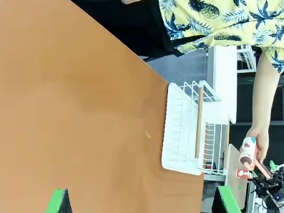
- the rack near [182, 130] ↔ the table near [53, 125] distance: 640 mm
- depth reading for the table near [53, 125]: 485 mm
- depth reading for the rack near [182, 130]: 1030 mm
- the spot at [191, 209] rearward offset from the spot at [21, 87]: 696 mm
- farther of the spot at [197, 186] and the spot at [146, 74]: the spot at [197, 186]
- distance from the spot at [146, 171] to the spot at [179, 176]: 258 mm
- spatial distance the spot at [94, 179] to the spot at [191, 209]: 712 mm
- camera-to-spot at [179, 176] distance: 993 mm
